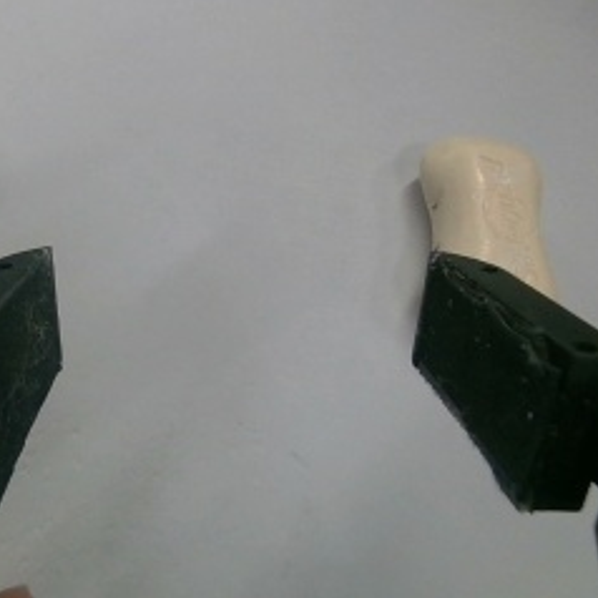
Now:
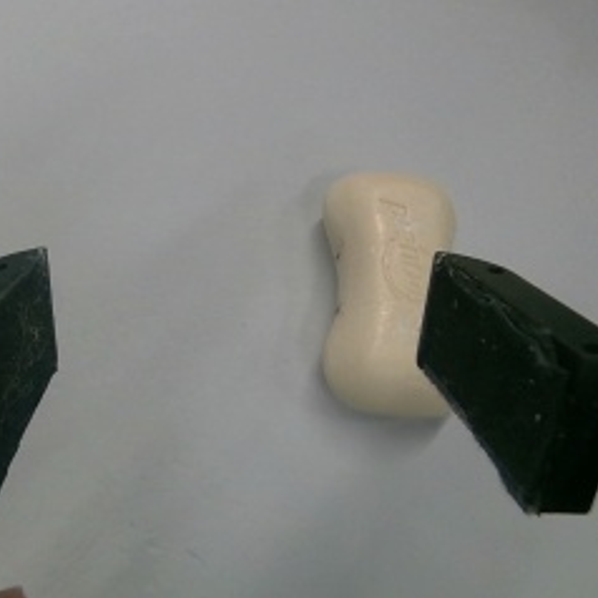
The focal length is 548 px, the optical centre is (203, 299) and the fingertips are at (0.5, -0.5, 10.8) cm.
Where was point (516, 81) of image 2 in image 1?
[586, 89]
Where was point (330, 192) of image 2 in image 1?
[428, 152]
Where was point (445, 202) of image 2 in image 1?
[534, 166]
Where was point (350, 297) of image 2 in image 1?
[448, 238]
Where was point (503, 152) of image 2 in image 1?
[576, 145]
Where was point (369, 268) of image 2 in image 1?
[470, 211]
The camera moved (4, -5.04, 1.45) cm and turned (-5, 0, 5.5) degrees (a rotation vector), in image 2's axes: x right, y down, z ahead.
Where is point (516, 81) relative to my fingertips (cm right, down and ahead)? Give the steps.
Same point in image 1: (586, 89)
Lens distortion: small
Corrected for the turn = (586, 89) rotated by (5, 0, -5.5) degrees = (577, -6)
Shift in y = -6 - 81 = -87 px
Pixels from centre = -6 - 299 = -305 px
Depth = (focal length * move down - pixels from centre * move ahead) / shift = (548 * (-5.04) - (-305) * 1.45) / (-87) = (-2761.92 - (-442.25)) / (-87) = -2319.67 / (-87) = 26.7 cm
Right of the camera: about 15.4 cm
Down from the camera: about -10.8 cm
Offset = (right, down, depth) - fingertips = (15.4, -10.8, 26.7) - (0.5, -0.5, 10.8) = (14.9, -10.3, 15.9) cm
If I closed now, would that point be between the fingertips? no
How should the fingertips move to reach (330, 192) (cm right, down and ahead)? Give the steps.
Same point in image 1: (428, 152)
Lens distortion: small
Corrected for the turn = (428, 152) rotated by (5, 0, -5.5) degrees = (417, 78)
Shift in y = 78 - 192 = -114 px
Pixels from centre = 78 - 299 = -221 px
Depth = (focal length * move down - pixels from centre * move ahead) / shift = (548 * (-5.04) - (-221) * 1.45) / (-114) = (-2761.92 - (-320.45)) / (-114) = -2441.47 / (-114) = 21.4 cm
Right of the camera = (x - centre x) * depth / focal length = (330 - 203) * 21.4 / 548 = 5.0 cm
Down from the camera = (y - centre y) * depth / focal length = (192 - 299) * 21.4 / 548 = -4.2 cm
Offset = (right, down, depth) - fingertips = (5.0, -4.2, 21.4) - (0.5, -0.5, 10.8) = (4.5, -3.7, 10.6) cm
If I closed now, would that point be between the fingertips? no
